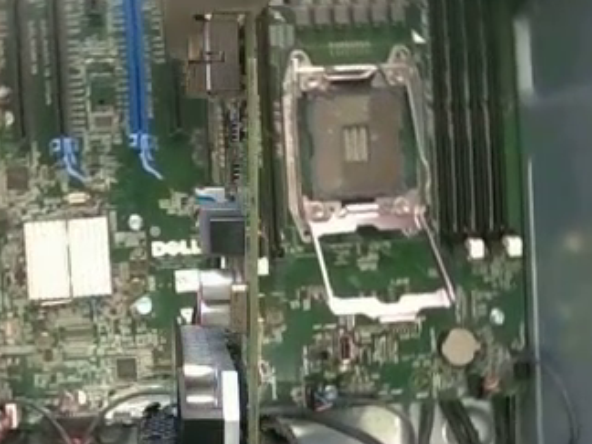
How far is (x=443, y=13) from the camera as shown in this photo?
15.93 inches

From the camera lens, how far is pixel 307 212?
1.279 feet

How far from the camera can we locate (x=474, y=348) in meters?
0.410

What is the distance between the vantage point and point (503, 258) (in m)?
0.414

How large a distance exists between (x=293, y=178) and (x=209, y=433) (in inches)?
10.72

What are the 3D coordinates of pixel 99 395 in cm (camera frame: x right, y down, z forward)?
(-10.5, 9.4, 37.6)

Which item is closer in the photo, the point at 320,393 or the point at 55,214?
the point at 55,214

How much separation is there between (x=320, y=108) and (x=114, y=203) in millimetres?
122

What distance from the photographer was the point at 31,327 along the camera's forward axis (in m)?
0.368

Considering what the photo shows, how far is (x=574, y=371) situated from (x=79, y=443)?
0.835 feet

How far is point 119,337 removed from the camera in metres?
0.377

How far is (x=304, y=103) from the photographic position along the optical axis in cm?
39.2

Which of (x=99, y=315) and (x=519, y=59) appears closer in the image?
(x=99, y=315)

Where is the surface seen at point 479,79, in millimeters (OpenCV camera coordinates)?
(98, -77, 410)

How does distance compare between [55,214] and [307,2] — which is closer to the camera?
[55,214]

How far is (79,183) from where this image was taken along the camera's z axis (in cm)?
37.1

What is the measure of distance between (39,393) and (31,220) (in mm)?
94

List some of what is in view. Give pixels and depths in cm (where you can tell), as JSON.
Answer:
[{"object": "CPU socket", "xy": [364, 148], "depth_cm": 39.9}, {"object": "green motherboard", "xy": [92, 269], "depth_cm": 36.6}, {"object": "gpu", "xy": [227, 379]}]
